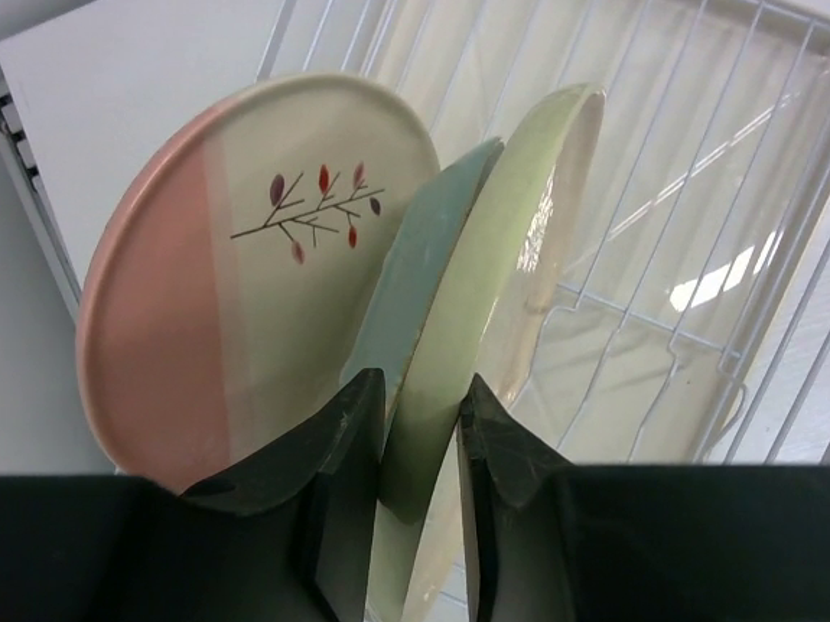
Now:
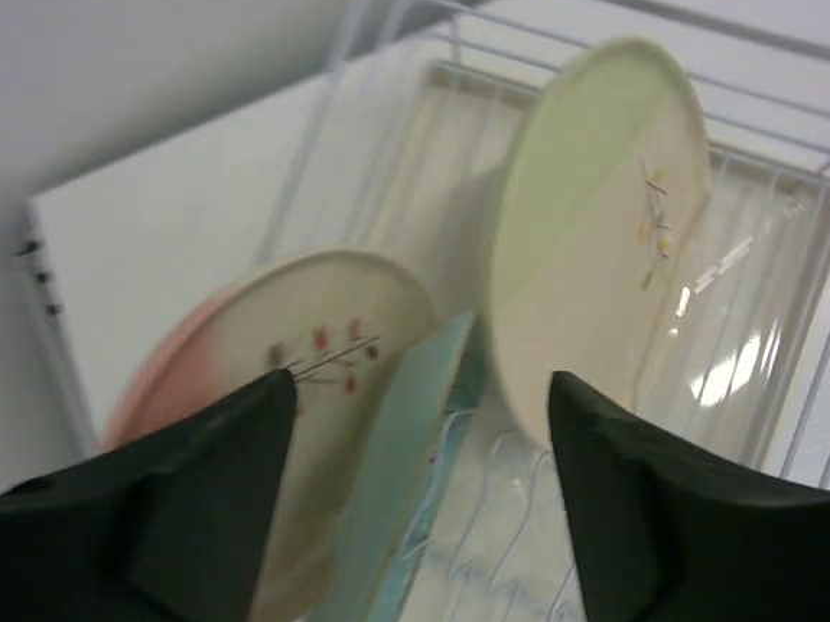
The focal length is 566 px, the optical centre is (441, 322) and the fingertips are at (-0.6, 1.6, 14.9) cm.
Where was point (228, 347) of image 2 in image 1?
[228, 170]
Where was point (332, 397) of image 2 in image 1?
[334, 248]
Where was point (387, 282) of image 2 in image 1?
[391, 125]
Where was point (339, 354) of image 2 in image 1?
[342, 201]
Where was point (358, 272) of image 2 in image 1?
[362, 107]
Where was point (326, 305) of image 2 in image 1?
[329, 140]
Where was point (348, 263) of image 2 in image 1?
[352, 95]
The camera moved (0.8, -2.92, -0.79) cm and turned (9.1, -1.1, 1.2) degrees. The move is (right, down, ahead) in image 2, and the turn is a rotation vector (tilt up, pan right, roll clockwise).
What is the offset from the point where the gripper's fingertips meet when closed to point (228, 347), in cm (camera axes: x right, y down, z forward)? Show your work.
Match in image 1: (228, 170)
Lens distortion: small
Without the rotation = (228, 170) rotated by (-9.1, 1.1, -1.2) degrees = (244, 268)
Shift in y = 268 - 347 = -79 px
Pixels from centre = 268 - 322 = -54 px
Depth = (focal length * move down - pixels from centre * move ahead) / shift = (566 * (-2.92) - (-54) * (-0.79)) / (-79) = (-1652.72 - 42.66) / (-79) = -1695.38 / (-79) = 21.5 cm
Right of the camera = (x - centre x) * depth / focal length = (228 - 441) * 21.5 / 566 = -8.1 cm
Down from the camera = (y - centre y) * depth / focal length = (347 - 322) * 21.5 / 566 = 0.9 cm
From the fingertips = (right, down, depth) - fingertips = (-8.1, 0.9, 21.5) - (-0.6, 1.6, 14.9) = (-7.5, -0.7, 6.6) cm
Between the fingers? no
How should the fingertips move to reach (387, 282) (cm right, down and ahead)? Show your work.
Match in image 1: (391, 125)
Lens distortion: small
Without the rotation = (391, 125) rotated by (-9.1, 1.1, -1.2) degrees = (401, 222)
Shift in y = 222 - 282 = -60 px
Pixels from centre = 222 - 322 = -100 px
Depth = (focal length * move down - pixels from centre * move ahead) / shift = (566 * (-2.92) - (-100) * (-0.79)) / (-60) = (-1652.72 - 79) / (-60) = -1731.72 / (-60) = 28.9 cm
Right of the camera = (x - centre x) * depth / focal length = (387 - 441) * 28.9 / 566 = -2.8 cm
Down from the camera = (y - centre y) * depth / focal length = (282 - 322) * 28.9 / 566 = -2.0 cm
From the fingertips = (right, down, depth) - fingertips = (-2.8, -2.0, 28.9) - (-0.6, 1.6, 14.9) = (-2.2, -3.6, 14.0) cm
Between the fingers? no
